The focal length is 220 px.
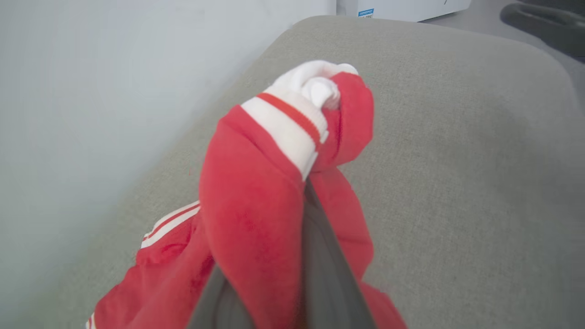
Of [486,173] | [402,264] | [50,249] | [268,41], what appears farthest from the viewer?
[268,41]

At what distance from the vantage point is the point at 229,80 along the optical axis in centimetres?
54.5

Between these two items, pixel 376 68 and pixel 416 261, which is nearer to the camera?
pixel 416 261

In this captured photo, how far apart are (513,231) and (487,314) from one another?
0.088 m

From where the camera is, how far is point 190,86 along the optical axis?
1.535ft

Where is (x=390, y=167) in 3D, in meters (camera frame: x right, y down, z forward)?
(0.113, 0.012, 0.250)

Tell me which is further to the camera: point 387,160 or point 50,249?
point 50,249

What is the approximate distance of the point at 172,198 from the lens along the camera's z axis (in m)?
0.262

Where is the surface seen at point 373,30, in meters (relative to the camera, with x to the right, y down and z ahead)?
(0.176, -0.267, 0.466)

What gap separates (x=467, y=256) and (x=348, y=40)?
41.4cm

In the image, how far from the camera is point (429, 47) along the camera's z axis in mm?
406

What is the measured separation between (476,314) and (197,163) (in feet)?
1.051

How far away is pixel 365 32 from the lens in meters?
0.464

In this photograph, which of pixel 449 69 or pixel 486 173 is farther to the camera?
pixel 449 69

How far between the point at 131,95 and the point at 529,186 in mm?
577

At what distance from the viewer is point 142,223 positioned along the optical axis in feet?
0.812

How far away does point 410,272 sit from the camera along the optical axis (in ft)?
0.618

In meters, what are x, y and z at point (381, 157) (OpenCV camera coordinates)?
(0.106, 0.001, 0.258)

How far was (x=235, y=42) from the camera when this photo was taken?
20.42 inches

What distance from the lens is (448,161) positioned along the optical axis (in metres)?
0.251

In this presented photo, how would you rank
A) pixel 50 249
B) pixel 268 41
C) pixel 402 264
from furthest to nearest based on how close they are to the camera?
1. pixel 268 41
2. pixel 50 249
3. pixel 402 264

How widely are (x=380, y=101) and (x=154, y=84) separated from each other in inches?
15.42

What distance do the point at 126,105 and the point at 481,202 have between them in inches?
20.65
